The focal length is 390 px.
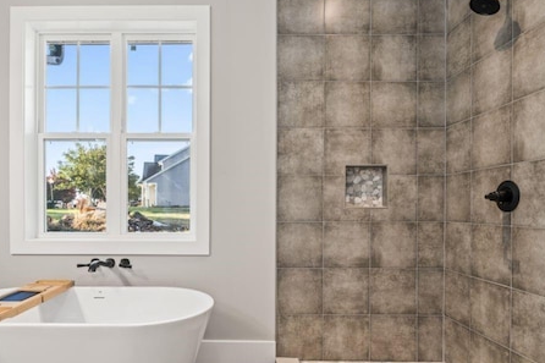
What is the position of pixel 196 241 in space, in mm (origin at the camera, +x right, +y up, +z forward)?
(-519, -406, 2540)

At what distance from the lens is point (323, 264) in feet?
8.43

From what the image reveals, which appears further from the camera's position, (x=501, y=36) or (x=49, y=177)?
(x=49, y=177)

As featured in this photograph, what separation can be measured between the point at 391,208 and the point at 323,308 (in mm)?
804

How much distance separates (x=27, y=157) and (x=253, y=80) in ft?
5.38

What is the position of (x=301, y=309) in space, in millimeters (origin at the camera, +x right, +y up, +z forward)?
(185, -858, 2546)

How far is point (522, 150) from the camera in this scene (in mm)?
1978

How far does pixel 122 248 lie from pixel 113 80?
1.20 meters

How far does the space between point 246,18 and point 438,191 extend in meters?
1.72

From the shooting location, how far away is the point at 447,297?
258 centimetres

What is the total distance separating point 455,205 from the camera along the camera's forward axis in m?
2.55

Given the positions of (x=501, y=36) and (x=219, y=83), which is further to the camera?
(x=219, y=83)

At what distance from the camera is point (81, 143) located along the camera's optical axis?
270 centimetres

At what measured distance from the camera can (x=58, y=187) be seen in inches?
106

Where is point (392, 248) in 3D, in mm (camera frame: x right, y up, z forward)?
(789, -452, 2624)

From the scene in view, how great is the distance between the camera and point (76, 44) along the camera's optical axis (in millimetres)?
2754

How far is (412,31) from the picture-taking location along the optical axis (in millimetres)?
2716

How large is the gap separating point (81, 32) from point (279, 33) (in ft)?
4.59

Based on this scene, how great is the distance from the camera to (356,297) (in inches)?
102

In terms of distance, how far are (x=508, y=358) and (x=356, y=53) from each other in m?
1.96
